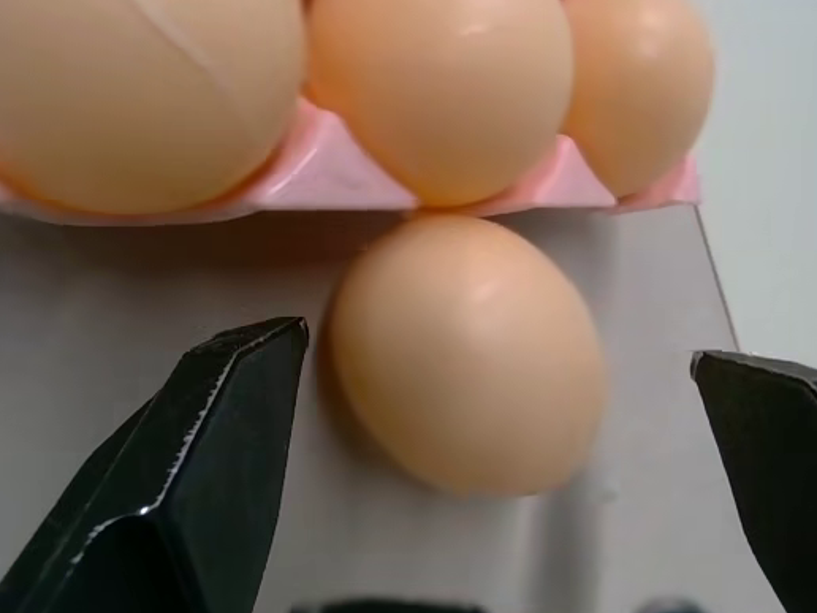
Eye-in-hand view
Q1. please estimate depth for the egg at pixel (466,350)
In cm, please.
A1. 8.8 centimetres

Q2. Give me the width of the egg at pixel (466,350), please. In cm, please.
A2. 4.8 centimetres

